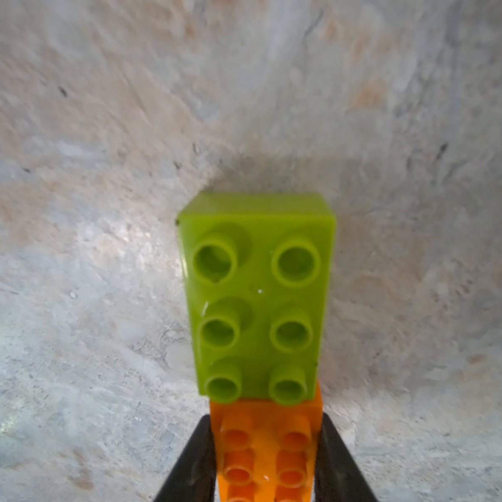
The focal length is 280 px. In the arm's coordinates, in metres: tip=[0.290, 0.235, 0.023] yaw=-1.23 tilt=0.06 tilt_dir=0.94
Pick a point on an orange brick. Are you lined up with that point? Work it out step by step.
Orange brick: pixel (265, 434)
Going straight down, the gripper lands at: (263, 424)
Gap right in the picture ≈ 0.001 m
Gap up in the picture ≈ 0.012 m, ignoring height (the point only appears below the landing spot because of the viewpoint)
Picture right, in the arm's axes = (cos(yaw), sin(yaw)) = (cos(-1.23), sin(-1.23)) = (0.334, -0.942)
Picture up, in the arm's axes = (-sin(yaw), cos(yaw)) = (0.942, 0.334)
Move = gap right × picture right + gap up × picture up = 0.001 × (0.334, -0.942) + 0.012 × (0.942, 0.334) = (0.012, 0.003) m
Target = tip + move = (0.290, 0.235) + (0.012, 0.003) = (0.302, 0.238) m
Length of the move = √(0.012² + 0.003²) = 0.012 m
Lined up (within 0.02 m)? 0.012 < 0.02, so yes
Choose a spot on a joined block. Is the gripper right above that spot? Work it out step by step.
Joined block: pixel (259, 302)
Going straight down, the gripper lands at: (263, 424)
Gap right in the picture ≈ -0.001 m
Gap up in the picture ≈ 0.052 m
Picture right, in the arm's axes = (cos(yaw), sin(yaw)) = (cos(-1.23), sin(-1.23)) = (0.334, -0.942)
Picture up, in the arm's axes = (-sin(yaw), cos(yaw)) = (0.942, 0.334)
Move = gap right × picture right + gap up × picture up = -0.001 × (0.334, -0.942) + 0.052 × (0.942, 0.334) = (0.049, 0.018) m
Target = tip + move = (0.290, 0.235) + (0.049, 0.018) = (0.339, 0.253) m
Length of the move = √(0.049² + 0.018²) = 0.052 m
Lined up (within 0.02 m)? 0.052 ≥ 0.02, so no
